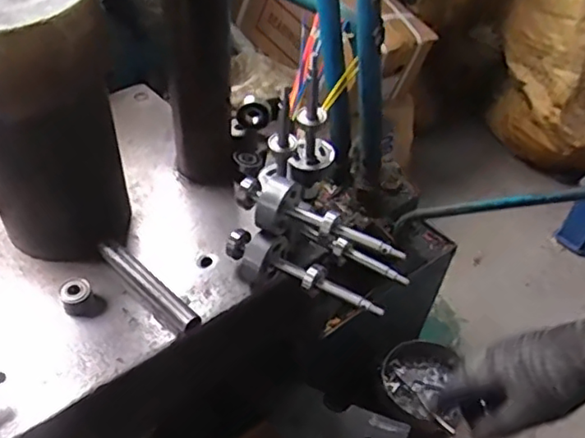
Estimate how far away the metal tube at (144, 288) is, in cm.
57.3
